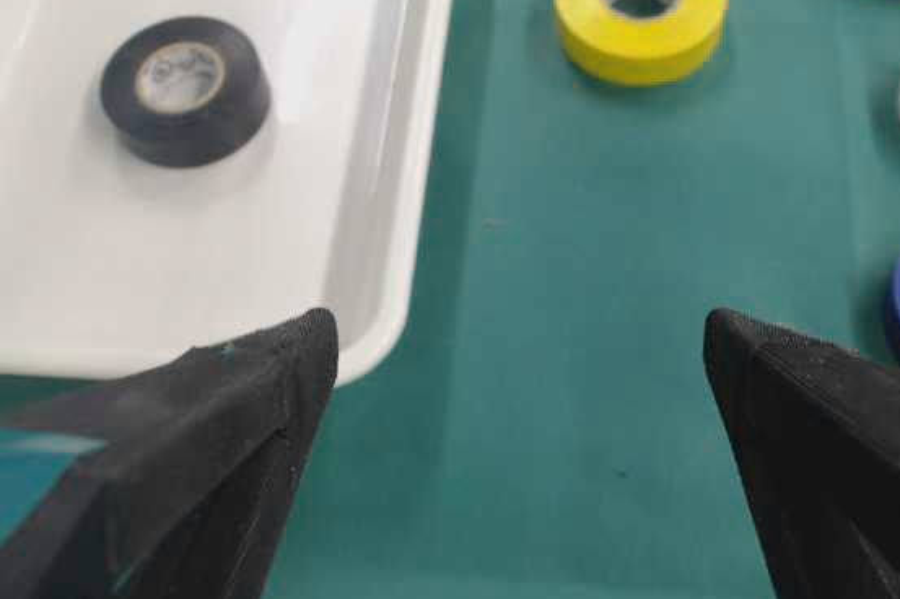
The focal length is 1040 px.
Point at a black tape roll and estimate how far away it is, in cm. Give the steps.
Location: (186, 96)
Edges: (118, 126), (258, 56)
Size in pixels = √((258 - 118)² + (126 - 56)²) = 157 px
True size ≈ 6.4 cm
Distance from the camera = focal length × true size / size in pixels = 1040 × 6.4 / 157 = 42.4 cm
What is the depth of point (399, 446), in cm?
37.7
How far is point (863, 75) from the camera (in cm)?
45.0
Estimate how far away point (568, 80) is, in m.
0.454
